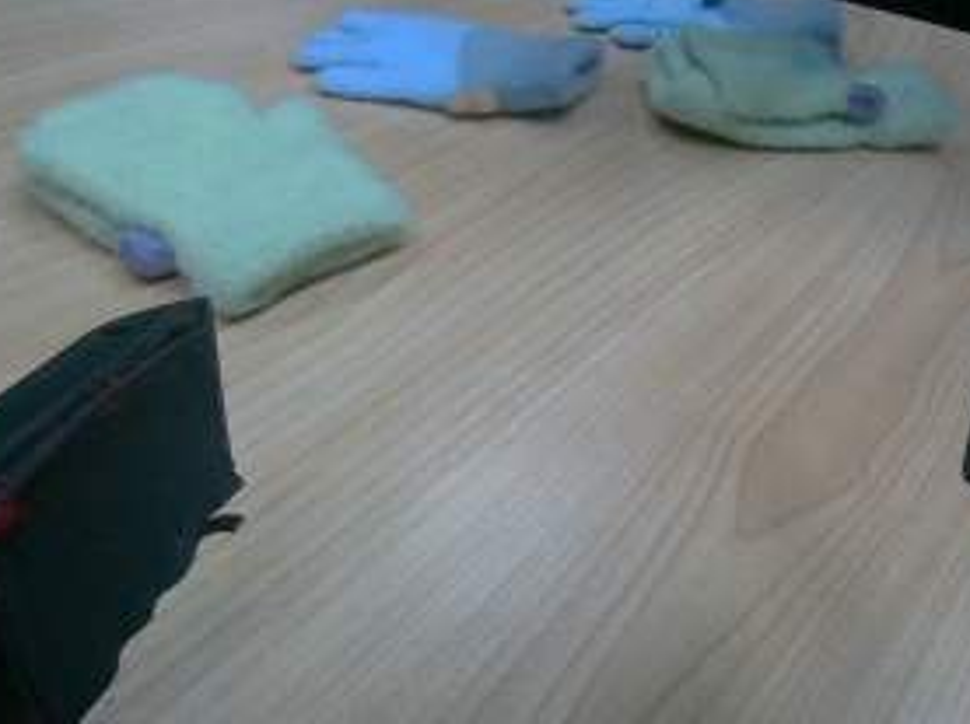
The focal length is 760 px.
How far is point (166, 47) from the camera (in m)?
0.339
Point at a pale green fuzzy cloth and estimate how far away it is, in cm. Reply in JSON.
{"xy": [162, 155], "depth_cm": 22.1}
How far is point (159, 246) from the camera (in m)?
0.199
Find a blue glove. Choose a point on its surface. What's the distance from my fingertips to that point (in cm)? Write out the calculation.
Where the fingertips would meet: at (590, 355), depth ≈ 11.4 cm
Blue glove: at (456, 68), depth ≈ 30.6 cm
Ahead = object depth - fingertip depth = 30.6 - 11.4 = 19.2 cm
Right of the fingertips ≈ -3.7 cm
Down from the fingertips ≈ -10.3 cm
Straight-line distance = √(ahead² + right² + down²) = √(19.2² + (-3.7)² + (-10.3)²) = 22.1 cm
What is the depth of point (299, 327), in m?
0.193
